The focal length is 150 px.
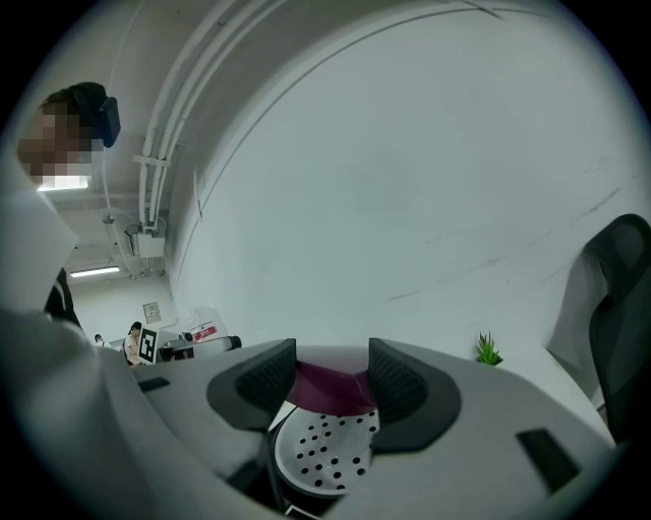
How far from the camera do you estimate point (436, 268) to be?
0.34 m

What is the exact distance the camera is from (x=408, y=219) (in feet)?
1.22

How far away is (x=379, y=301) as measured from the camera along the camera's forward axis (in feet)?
1.41

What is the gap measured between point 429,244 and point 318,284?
37.1 centimetres

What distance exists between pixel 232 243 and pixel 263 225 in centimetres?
33.5

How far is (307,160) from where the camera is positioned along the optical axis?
517 millimetres

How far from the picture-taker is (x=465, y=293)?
305 millimetres

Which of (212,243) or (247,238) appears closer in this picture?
(247,238)

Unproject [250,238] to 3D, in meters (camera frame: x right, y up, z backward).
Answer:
(-0.379, 0.120, -0.734)

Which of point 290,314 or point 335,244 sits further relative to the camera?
point 290,314

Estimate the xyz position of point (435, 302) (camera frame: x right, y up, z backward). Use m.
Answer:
(0.293, -0.108, -0.347)

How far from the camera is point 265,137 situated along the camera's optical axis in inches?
24.90

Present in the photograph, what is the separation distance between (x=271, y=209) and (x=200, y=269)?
46.39 inches

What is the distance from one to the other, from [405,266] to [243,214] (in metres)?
0.80

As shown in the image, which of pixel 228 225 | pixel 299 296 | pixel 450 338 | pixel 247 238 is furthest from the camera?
pixel 228 225

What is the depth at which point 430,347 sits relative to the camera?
0.35m

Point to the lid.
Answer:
(330,389)

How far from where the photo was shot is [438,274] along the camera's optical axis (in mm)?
340
